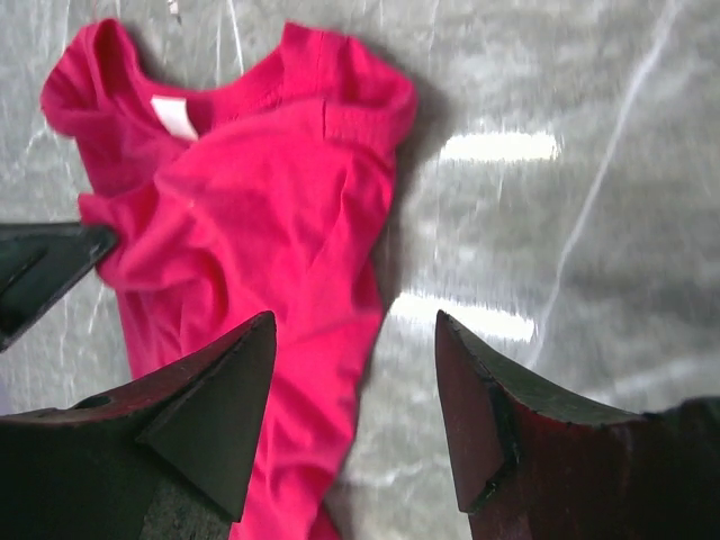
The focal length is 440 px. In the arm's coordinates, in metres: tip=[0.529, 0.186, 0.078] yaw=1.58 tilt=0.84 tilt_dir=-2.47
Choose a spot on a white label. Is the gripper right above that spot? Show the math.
White label: pixel (171, 109)
Spot straight below the gripper: (434, 282)
Gap right in the image ≈ -0.145 m
Gap up in the image ≈ 0.079 m
Image right, in the arm's axes = (cos(yaw), sin(yaw)) = (cos(1.58), sin(1.58)) = (-0.009, 1.000)
Image up, in the arm's axes = (-sin(yaw), cos(yaw)) = (-1.000, -0.009)
Move = gap right × image right + gap up × image up = -0.145 × (-0.009, 1.000) + 0.079 × (-1.000, -0.009) = (-0.078, -0.146) m
Goal = tip + move = (0.529, 0.186) + (-0.078, -0.146) = (0.451, 0.040) m
Distance to move = √((-0.078)² + (-0.146)²) = 0.166 m
Lined up (within 0.02 m)? 0.166 ≥ 0.02, so no
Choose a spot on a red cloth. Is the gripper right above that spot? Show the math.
Red cloth: pixel (245, 219)
Spot straight below the gripper: (434, 282)
Gap right in the image ≈ -0.094 m
Gap up in the image ≈ 0.023 m
Image right, in the arm's axes = (cos(yaw), sin(yaw)) = (cos(1.58), sin(1.58)) = (-0.009, 1.000)
Image up, in the arm's axes = (-sin(yaw), cos(yaw)) = (-1.000, -0.009)
Move = gap right × image right + gap up × image up = -0.094 × (-0.009, 1.000) + 0.023 × (-1.000, -0.009) = (-0.022, -0.094) m
Goal = tip + move = (0.529, 0.186) + (-0.022, -0.094) = (0.507, 0.092) m
Distance to move = √((-0.022)² + (-0.094)²) = 0.097 m
Lined up (within 0.02 m)? 0.097 ≥ 0.02, so no
